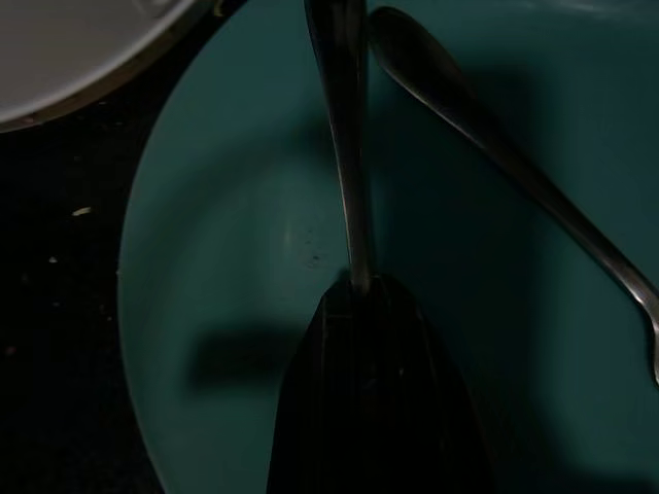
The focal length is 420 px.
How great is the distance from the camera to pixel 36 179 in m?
0.144

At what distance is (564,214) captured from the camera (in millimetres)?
105

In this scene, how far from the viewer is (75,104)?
14.1 centimetres

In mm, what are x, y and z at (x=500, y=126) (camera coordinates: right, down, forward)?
(43, -30, 108)

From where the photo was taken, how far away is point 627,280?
104mm

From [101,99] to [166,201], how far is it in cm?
6.3

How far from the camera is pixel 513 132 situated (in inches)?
4.28

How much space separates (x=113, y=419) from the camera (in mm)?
137

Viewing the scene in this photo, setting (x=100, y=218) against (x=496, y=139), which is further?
(x=100, y=218)

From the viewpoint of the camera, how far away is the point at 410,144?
0.110 meters

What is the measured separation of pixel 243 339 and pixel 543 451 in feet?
0.273

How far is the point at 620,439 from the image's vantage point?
0.105m

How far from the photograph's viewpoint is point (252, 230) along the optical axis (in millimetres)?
117

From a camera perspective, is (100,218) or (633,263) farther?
(100,218)

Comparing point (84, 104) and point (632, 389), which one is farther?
point (84, 104)

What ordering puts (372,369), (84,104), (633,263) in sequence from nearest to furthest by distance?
(372,369) → (633,263) → (84,104)

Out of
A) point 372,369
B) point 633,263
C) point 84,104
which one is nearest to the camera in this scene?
point 372,369

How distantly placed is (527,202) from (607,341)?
0.132ft

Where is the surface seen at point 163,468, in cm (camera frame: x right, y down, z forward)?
(-5.0, 6.6, 12.1)

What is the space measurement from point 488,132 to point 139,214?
9.3cm

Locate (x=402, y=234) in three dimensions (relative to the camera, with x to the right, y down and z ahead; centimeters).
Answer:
(1.8, -0.2, 11.0)

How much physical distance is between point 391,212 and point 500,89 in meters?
0.043
